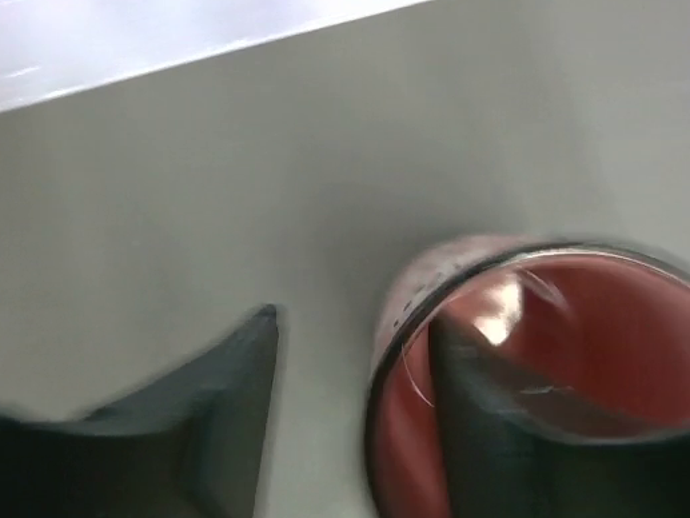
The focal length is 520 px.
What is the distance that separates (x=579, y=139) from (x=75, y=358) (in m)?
0.237

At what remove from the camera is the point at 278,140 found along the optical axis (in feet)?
0.734

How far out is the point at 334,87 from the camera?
0.228 m

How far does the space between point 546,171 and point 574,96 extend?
0.127ft

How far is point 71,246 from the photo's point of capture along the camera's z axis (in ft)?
0.699

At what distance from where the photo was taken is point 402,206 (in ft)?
0.742

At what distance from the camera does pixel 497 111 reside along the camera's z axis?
0.233 metres

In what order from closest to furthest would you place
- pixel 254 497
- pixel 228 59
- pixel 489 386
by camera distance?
pixel 489 386, pixel 254 497, pixel 228 59

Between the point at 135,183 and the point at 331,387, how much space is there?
11.8 centimetres

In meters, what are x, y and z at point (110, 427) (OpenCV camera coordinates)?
(-0.029, 0.021, 0.064)

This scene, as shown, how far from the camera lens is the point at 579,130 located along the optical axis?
0.236m

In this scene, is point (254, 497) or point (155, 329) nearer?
point (254, 497)

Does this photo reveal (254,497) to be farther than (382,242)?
No

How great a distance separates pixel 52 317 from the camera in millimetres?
210

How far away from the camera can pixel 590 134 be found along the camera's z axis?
236 millimetres

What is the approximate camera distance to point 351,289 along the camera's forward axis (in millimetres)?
221

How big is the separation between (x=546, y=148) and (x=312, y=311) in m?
0.128

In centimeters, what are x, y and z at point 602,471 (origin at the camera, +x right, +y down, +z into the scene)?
(2.3, 1.9, 4.6)

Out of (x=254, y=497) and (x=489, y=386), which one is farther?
(x=254, y=497)

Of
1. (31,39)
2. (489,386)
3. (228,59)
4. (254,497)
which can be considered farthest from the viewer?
(228,59)

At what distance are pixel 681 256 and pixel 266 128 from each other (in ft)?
0.643

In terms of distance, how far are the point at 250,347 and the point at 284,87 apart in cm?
14.9

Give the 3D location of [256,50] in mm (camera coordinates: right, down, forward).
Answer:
(-39, -92, 227)
